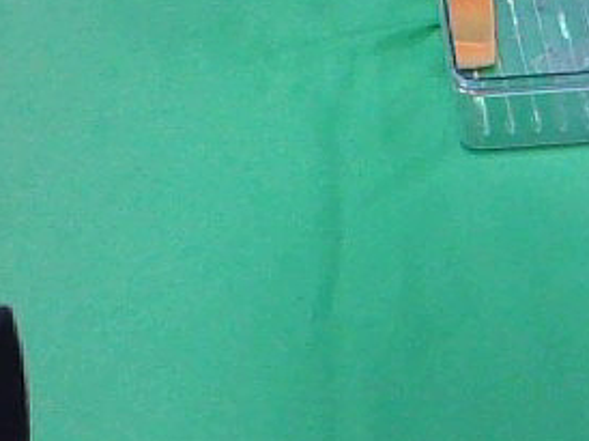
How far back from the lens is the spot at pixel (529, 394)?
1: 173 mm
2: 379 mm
2
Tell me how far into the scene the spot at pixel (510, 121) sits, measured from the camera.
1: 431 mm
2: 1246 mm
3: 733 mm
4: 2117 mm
1
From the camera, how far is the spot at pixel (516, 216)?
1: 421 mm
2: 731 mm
1
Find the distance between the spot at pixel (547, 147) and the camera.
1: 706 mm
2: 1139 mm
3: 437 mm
3
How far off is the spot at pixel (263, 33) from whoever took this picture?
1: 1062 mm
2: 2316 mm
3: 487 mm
3
